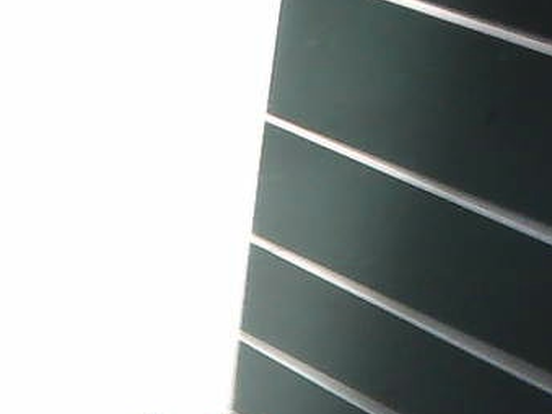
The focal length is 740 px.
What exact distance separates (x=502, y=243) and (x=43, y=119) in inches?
7.75

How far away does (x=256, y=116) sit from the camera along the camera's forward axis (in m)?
0.347

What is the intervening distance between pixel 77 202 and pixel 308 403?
197mm

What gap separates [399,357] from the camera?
387 millimetres

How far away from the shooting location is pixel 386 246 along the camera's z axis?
1.155ft

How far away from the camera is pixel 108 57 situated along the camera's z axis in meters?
0.307

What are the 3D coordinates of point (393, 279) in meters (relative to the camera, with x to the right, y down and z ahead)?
(0.057, 0.035, 0.362)

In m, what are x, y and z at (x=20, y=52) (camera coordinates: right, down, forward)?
(-0.092, -0.056, 0.264)

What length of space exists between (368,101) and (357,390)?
180mm

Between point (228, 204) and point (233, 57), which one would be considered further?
point (228, 204)

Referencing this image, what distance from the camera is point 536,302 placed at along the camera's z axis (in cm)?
32.5

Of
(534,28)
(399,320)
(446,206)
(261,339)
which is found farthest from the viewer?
(261,339)

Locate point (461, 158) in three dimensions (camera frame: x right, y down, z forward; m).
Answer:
(0.077, -0.020, 0.306)

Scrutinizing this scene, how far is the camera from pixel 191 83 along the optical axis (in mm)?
348

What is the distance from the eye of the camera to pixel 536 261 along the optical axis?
1.031ft

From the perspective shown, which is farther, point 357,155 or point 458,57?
point 357,155

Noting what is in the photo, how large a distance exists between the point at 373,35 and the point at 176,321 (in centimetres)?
22.7

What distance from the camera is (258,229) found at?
0.392m

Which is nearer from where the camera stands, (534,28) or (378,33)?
(534,28)

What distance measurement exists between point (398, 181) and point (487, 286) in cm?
6.1

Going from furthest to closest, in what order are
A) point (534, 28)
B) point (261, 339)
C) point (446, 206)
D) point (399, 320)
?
point (261, 339) → point (399, 320) → point (446, 206) → point (534, 28)

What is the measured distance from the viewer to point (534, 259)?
0.314 meters

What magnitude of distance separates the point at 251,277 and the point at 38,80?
0.181 metres
